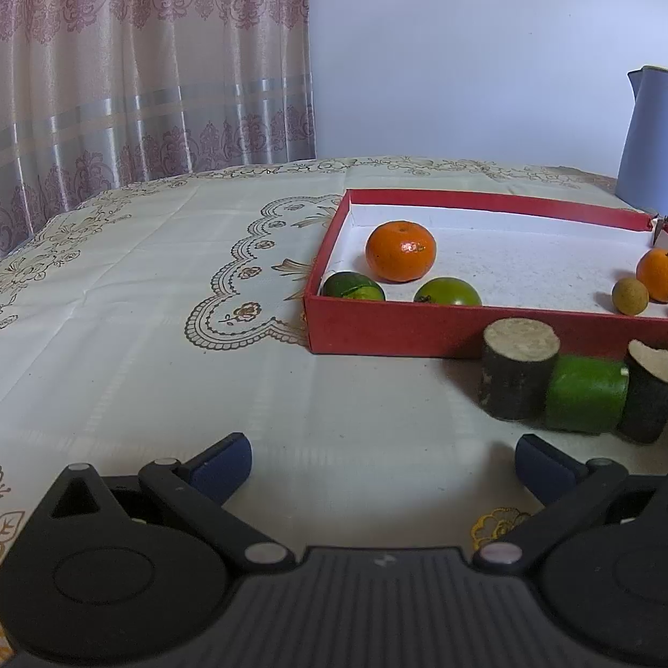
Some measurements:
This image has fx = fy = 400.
**Does moving the dark cut cylinder at 519,348 to the image centre require increasing its x-coordinate? Answer in JSON.**
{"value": "no"}

**Which vertical rule-of-thirds line is the dark cut cylinder at 519,348 nearer to: left or right? Answer in JSON.**
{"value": "right"}

**Would the lens need a longer focus distance for the large orange at 399,248 than for the dark cut cylinder at 519,348? Answer in JSON.**
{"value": "yes"}

**Suppose a leash fixed at the camera lets a toy go as far as the dark cut cylinder at 519,348 at most. Could the toy get to the large orange at 399,248? Answer in JSON.**
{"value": "no"}

